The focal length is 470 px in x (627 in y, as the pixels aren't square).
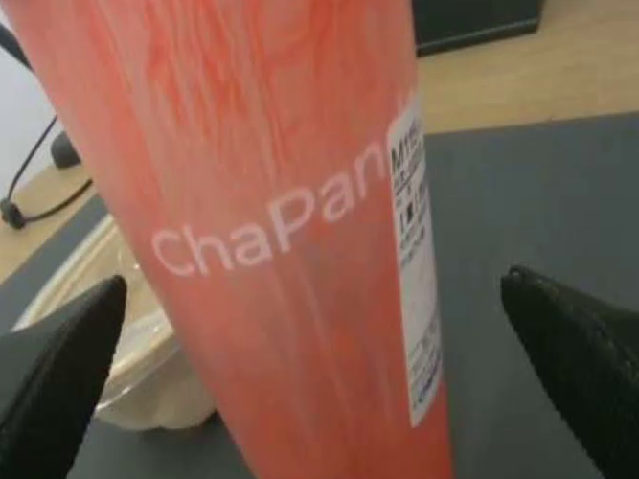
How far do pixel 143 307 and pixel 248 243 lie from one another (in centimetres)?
21.4

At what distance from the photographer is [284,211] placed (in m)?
0.08

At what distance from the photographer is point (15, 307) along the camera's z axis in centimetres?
41.8

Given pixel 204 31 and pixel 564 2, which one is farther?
pixel 564 2

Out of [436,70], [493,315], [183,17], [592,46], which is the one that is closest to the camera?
[183,17]

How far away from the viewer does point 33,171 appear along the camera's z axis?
107.2cm

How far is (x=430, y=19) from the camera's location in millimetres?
486

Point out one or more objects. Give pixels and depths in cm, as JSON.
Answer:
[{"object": "cup", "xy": [293, 226], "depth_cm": 8.0}]

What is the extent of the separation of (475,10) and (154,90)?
0.46m

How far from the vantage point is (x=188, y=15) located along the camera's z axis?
6.2 cm

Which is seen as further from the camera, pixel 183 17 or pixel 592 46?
pixel 592 46

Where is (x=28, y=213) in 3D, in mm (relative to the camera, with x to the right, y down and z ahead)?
(-414, -28, 621)

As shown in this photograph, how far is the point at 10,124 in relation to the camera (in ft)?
3.42

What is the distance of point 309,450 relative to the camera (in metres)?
0.11

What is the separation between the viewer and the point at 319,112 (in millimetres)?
73

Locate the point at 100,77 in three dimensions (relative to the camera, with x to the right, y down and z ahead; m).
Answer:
(-0.033, -0.018, 0.067)

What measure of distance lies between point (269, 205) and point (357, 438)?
0.05m

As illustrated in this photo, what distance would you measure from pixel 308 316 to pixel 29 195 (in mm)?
739
